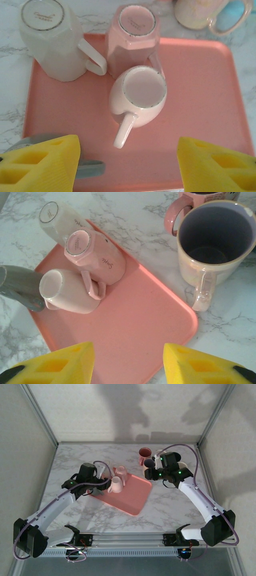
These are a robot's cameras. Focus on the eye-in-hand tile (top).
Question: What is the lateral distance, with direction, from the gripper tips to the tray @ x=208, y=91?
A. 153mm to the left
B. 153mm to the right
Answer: B.

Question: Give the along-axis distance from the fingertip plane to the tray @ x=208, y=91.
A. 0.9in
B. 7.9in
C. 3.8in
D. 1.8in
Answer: B.

